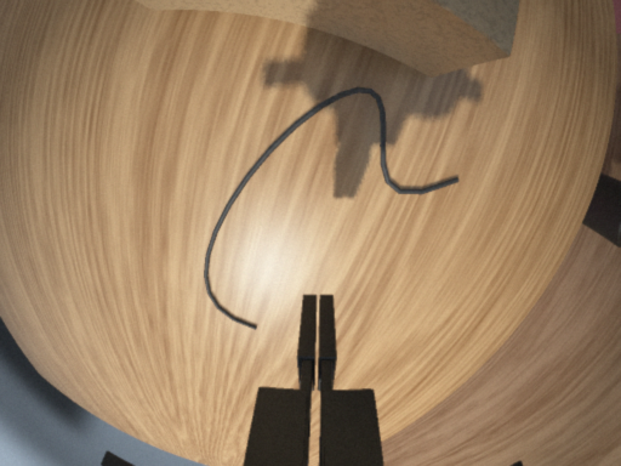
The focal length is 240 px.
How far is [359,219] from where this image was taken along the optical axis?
147 millimetres

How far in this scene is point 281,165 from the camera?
13.4cm

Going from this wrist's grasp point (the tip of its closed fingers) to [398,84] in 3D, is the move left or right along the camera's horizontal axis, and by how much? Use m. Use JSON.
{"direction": "right", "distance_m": 0.046}

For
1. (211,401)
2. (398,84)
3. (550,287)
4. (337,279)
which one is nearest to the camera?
(398,84)

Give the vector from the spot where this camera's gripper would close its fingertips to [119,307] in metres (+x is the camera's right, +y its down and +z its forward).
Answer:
(-0.198, 0.042, 0.089)

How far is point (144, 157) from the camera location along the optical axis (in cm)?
12.9

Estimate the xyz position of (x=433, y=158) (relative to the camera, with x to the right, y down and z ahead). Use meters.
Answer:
(0.074, -0.045, 0.130)

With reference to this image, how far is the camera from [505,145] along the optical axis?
4.83 inches

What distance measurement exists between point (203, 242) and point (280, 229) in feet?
0.18

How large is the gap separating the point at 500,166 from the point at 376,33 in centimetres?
12.0

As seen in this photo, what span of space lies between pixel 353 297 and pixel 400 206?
0.244 feet

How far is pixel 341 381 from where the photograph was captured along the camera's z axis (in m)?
0.22

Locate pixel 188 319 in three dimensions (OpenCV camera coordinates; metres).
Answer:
(-0.107, 0.076, 0.187)

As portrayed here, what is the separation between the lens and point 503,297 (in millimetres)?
179

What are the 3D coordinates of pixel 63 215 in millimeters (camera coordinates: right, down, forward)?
(-231, -16, 145)

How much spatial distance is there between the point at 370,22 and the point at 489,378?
633 millimetres

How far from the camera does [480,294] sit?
175mm

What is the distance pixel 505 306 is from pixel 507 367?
0.34 meters

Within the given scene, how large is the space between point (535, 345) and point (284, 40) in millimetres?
592

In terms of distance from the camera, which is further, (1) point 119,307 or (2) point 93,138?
(1) point 119,307

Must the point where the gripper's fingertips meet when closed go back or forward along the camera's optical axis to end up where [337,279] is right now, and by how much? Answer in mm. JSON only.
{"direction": "forward", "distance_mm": 67}

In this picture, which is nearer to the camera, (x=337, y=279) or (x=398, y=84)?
(x=398, y=84)

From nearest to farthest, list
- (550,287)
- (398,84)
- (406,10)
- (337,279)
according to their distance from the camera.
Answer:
(406,10) → (398,84) → (337,279) → (550,287)

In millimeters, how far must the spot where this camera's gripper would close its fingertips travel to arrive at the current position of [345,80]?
118

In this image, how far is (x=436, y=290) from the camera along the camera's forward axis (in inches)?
6.76

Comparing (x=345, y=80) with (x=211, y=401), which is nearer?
(x=345, y=80)

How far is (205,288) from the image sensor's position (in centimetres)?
17.1
